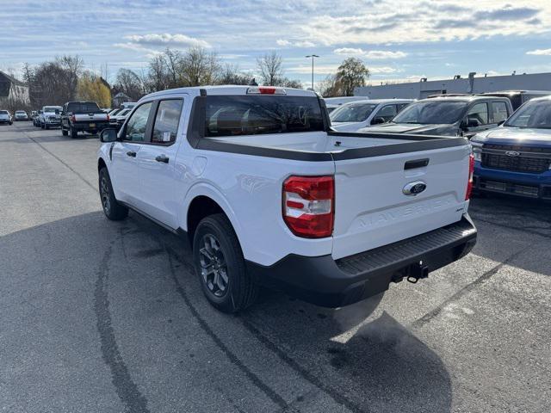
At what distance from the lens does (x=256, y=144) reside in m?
4.08

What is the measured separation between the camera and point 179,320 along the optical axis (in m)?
3.44

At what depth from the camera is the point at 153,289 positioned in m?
4.04

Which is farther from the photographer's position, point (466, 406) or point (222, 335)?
point (222, 335)

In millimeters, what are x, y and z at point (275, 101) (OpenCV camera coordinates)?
(-5, -1151, 4316)

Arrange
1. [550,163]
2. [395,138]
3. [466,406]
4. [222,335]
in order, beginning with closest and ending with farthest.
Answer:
[466,406] < [222,335] < [395,138] < [550,163]

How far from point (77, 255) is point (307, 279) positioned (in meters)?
3.62

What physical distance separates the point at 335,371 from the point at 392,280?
2.49 feet

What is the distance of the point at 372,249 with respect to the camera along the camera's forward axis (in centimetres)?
288

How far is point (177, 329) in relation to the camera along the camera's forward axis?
3.30 m

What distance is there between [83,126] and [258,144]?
22.1 m

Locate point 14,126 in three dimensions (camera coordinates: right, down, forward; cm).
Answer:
(-3109, -958, 4706)

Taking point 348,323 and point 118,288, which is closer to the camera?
point 348,323

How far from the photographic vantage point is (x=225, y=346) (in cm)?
305

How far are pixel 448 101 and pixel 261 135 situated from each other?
665cm

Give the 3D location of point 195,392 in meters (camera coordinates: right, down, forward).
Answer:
(-0.52, 1.21, 2.57)

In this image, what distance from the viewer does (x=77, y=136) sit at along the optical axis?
78.8 feet

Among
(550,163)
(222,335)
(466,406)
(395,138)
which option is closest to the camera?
(466,406)

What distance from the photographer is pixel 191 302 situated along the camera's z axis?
12.4 feet

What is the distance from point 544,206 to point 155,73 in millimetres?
58790

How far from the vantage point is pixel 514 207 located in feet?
22.6

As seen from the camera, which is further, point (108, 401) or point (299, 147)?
point (299, 147)

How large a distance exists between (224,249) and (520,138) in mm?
5354
